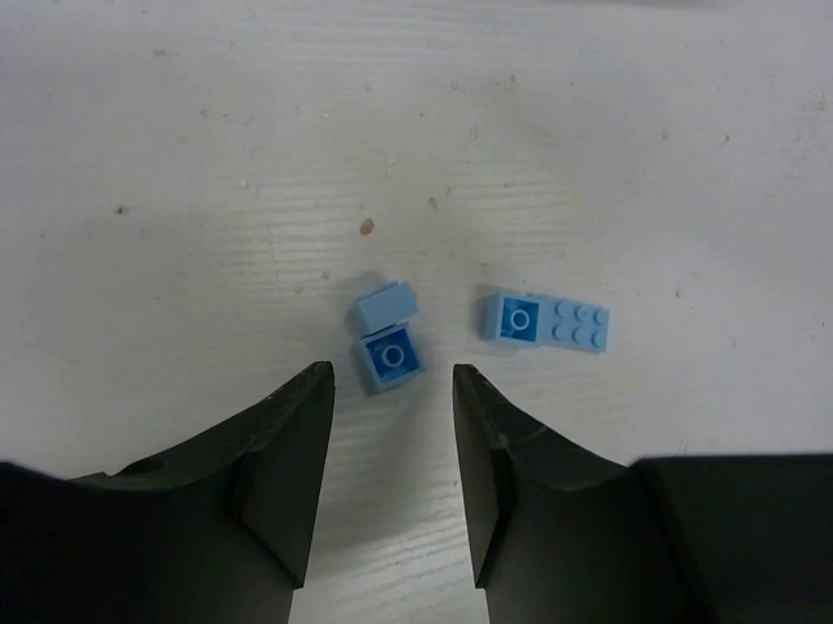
Right now, the blue lego seen at column 388, row 356 is 0.8 cm from the gripper tips.
